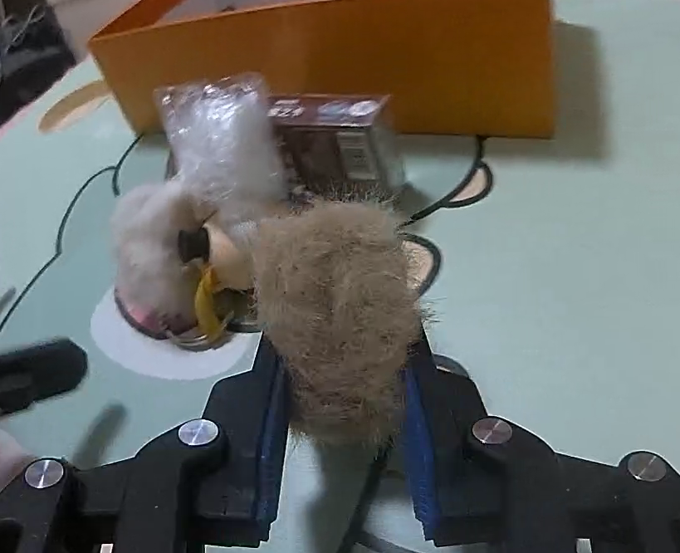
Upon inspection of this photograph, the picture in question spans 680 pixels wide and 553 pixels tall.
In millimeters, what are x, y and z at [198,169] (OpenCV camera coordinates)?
(-55, -40, 191)

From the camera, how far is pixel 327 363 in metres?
0.110

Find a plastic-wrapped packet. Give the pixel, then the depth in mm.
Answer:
(221, 135), 190 mm

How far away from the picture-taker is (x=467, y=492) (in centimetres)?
7.4

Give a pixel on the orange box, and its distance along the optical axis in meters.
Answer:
[340,46], 0.231 meters

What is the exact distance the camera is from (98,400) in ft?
0.605

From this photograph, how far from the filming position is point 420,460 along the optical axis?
0.085m

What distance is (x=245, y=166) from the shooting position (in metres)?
0.193

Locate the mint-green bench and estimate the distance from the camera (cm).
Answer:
(630, 302), 16.2 cm

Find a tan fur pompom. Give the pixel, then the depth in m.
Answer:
(340,311), 0.109 m

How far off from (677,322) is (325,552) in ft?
0.447

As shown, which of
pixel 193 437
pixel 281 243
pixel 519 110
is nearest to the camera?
pixel 193 437

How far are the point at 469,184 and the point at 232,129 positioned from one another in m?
0.106

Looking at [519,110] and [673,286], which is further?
[519,110]

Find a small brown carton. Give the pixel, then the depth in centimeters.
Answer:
(331, 135), 20.7 centimeters

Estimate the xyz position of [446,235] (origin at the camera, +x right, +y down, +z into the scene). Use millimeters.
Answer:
(43, -16, 203)

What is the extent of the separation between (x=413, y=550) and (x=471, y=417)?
0.064m

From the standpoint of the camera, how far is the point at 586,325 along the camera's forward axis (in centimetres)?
16.1

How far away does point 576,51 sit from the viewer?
28.8 cm

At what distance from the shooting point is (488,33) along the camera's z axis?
0.660 ft

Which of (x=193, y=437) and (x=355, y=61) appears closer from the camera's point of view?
(x=193, y=437)
